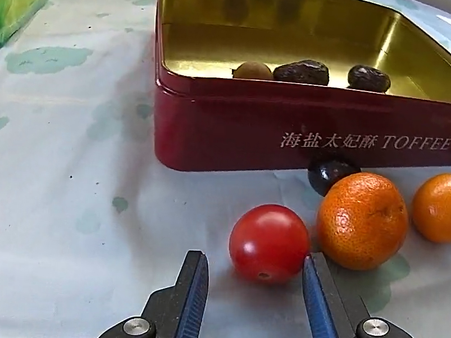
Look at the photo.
Query: One statement says the dark plum is right of the image centre; another says it is left. Which should be accepted, the second or the first?
Result: The first
Query: Sliding a ruler held flat across the picture from its bottom edge upward, which of the dark plum or the red tomato at x=269, y=242 does the ruler reach first?
Result: The red tomato
Query: If a horizontal line swept down the image from its top edge, which would it touch first, the red tomato at x=269, y=242 or the dark plum?
Result: The dark plum
Query: Suppose the image is cut down the middle and the two halves trade places. Would the dark plum then sit in the left-hand half?
Result: Yes
Query: Turning the image 90 degrees clockwise, in which half would the red toffee tin at x=306, y=133 land, bottom or top?
Result: Bottom
